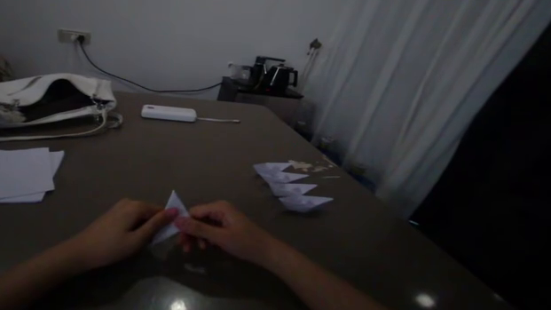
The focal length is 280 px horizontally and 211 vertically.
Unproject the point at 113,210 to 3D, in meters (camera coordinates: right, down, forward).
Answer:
(-0.168, 0.080, 0.288)

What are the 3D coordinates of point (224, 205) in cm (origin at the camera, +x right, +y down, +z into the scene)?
(-6.1, 7.6, 34.4)

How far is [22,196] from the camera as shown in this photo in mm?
330

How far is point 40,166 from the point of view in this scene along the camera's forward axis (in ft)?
1.268

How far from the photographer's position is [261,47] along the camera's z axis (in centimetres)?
151.2

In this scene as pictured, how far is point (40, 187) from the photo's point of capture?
0.352 meters

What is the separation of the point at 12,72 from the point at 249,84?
1.251 meters

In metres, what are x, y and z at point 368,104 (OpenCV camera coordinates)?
(0.420, -0.318, 1.427)

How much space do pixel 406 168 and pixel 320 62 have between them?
92.7cm

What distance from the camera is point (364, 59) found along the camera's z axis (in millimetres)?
1411

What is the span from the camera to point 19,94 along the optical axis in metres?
0.471

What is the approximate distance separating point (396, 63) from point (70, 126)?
4.238ft

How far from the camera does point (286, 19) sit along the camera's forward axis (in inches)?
56.98

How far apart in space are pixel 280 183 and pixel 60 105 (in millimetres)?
520

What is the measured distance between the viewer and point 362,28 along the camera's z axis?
1.421 meters

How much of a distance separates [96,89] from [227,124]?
1.210 ft

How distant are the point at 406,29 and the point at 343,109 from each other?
1.797 ft

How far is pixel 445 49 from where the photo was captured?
3.561ft

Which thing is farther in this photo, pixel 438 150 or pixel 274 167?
pixel 438 150
